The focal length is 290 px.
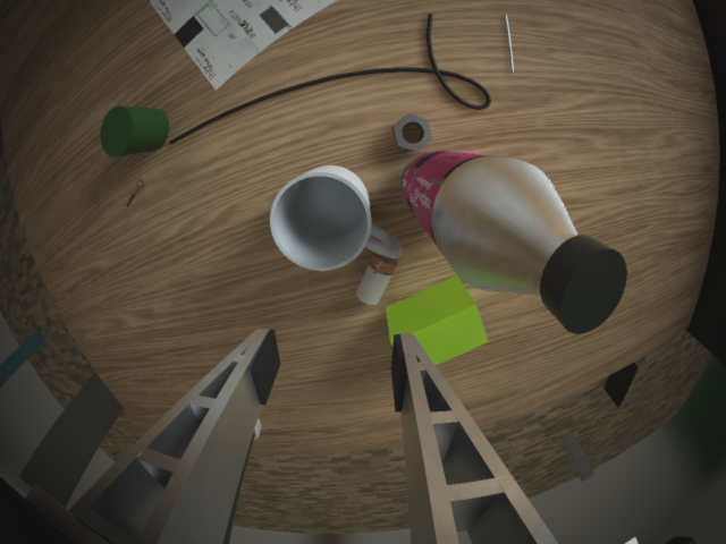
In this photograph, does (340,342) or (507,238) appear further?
(340,342)

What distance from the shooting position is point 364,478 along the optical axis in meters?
2.060

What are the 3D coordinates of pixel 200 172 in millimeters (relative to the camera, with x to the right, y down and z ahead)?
(-172, -105, 262)

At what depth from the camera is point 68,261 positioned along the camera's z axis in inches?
11.81

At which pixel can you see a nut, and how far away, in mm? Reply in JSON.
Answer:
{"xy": [422, 130], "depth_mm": 240}

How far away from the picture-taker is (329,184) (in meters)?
0.268

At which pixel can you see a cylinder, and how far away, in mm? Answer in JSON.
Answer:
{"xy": [134, 130], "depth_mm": 185}

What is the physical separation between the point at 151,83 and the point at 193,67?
5.9cm

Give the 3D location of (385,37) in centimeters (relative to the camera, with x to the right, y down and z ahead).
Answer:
(2.1, -22.0, 21.0)

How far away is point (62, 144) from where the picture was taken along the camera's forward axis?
22.5cm

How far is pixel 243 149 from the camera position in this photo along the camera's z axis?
0.833ft

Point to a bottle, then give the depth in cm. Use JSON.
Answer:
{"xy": [513, 235], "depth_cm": 9.7}

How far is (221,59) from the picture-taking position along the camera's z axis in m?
0.212

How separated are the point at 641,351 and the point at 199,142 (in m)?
0.824

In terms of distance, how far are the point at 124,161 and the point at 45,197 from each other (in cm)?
22.5

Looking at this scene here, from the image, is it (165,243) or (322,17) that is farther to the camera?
(165,243)

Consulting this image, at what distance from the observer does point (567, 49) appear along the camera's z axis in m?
0.198

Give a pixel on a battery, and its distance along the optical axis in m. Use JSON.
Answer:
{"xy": [376, 279], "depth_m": 0.286}

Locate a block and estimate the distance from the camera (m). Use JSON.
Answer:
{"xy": [439, 320], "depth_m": 0.263}

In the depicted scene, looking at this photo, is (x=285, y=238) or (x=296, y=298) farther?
(x=296, y=298)

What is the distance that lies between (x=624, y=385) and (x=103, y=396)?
3732 mm

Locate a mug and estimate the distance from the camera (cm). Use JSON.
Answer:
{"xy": [327, 220], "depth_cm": 28.3}

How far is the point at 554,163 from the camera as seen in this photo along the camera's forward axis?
257 millimetres
